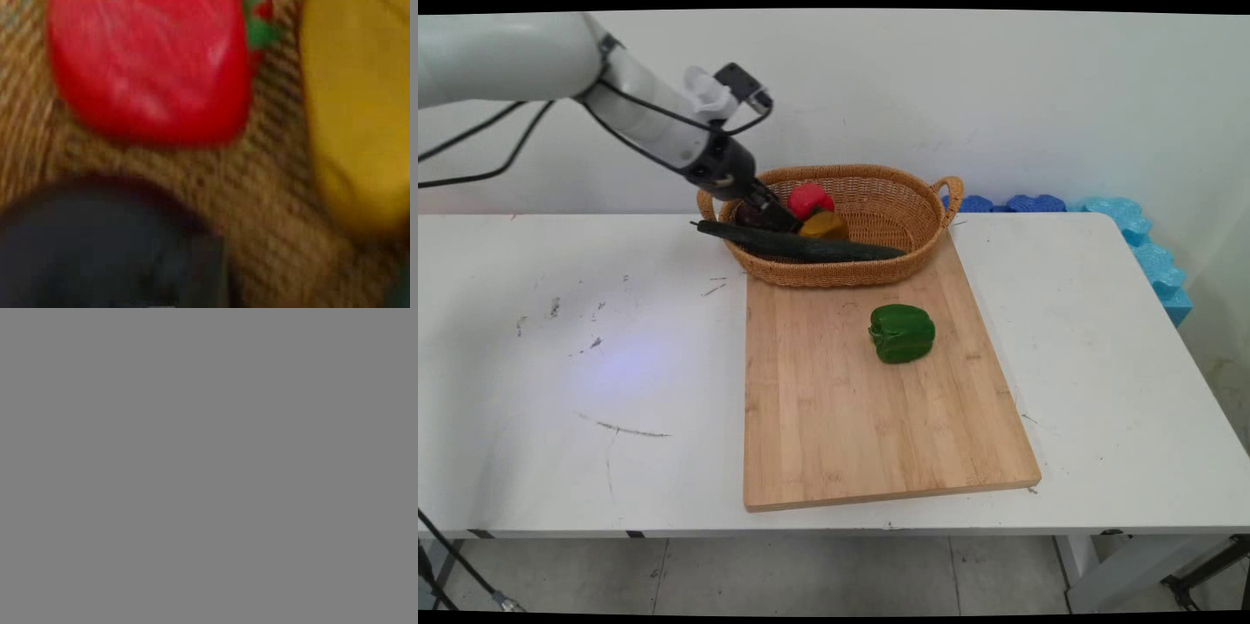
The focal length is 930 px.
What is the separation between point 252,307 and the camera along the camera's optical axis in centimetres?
30.5

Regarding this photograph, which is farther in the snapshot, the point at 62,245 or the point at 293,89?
the point at 293,89

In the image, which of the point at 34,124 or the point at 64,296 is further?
the point at 34,124

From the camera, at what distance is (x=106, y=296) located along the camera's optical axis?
249 millimetres

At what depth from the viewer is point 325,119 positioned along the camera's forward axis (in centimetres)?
27.2

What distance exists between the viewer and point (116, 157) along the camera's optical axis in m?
0.327

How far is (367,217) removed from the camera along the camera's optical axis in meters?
0.275

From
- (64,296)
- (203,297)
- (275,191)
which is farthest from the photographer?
(275,191)

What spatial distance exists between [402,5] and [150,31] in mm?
76

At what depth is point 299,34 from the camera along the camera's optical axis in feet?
0.929

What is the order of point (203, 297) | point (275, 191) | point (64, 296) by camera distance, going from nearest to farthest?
1. point (203, 297)
2. point (64, 296)
3. point (275, 191)

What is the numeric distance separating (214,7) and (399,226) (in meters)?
0.086

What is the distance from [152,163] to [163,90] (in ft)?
0.181

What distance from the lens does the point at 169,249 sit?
25.5 cm

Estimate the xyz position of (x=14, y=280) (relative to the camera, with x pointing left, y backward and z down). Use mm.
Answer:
(50, -254, 34)

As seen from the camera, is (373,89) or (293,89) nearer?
(373,89)

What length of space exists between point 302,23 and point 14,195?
0.118 m

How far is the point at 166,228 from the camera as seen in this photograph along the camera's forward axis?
26.0cm

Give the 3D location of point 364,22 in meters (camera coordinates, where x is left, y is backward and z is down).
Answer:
(-0.048, -0.278, -0.040)

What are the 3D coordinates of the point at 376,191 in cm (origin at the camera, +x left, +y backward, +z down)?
(-5.0, -26.9, 1.1)

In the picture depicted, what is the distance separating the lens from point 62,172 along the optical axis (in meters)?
0.328

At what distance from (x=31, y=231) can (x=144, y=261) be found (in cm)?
3.2

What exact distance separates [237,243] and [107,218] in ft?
0.217
